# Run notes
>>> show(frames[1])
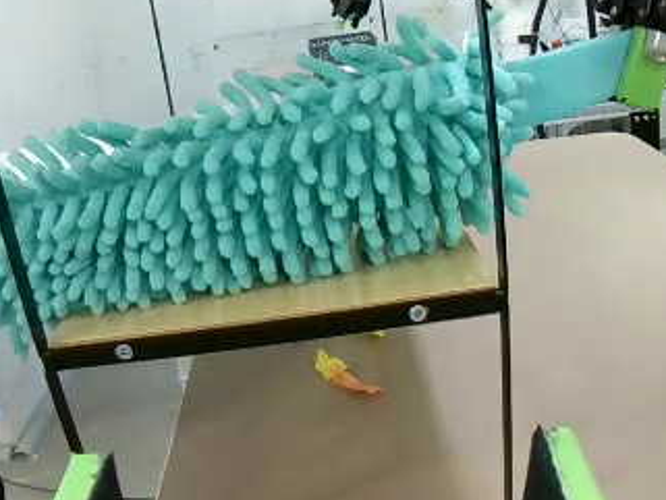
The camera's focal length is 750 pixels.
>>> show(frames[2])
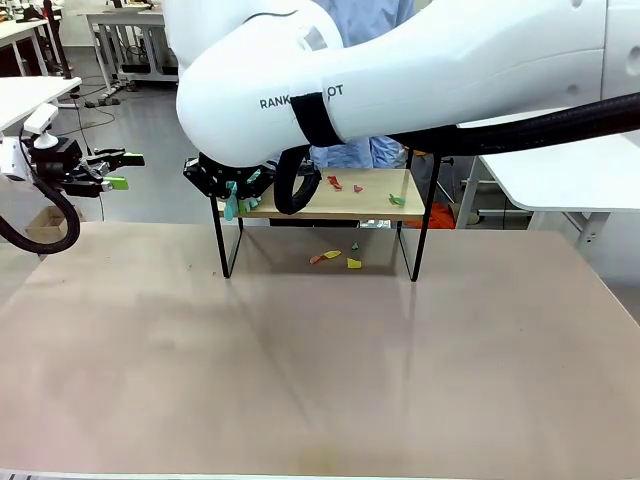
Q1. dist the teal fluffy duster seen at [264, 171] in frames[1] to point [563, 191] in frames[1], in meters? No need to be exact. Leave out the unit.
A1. 0.66

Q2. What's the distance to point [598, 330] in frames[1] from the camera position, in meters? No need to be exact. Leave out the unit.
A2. 0.57

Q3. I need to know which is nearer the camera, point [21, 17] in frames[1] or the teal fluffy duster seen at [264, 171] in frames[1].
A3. teal fluffy duster seen at [264, 171] in frames[1]

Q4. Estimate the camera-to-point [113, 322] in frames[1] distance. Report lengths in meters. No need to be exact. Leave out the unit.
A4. 0.32

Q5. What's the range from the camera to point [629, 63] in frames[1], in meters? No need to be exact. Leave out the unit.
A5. 0.31

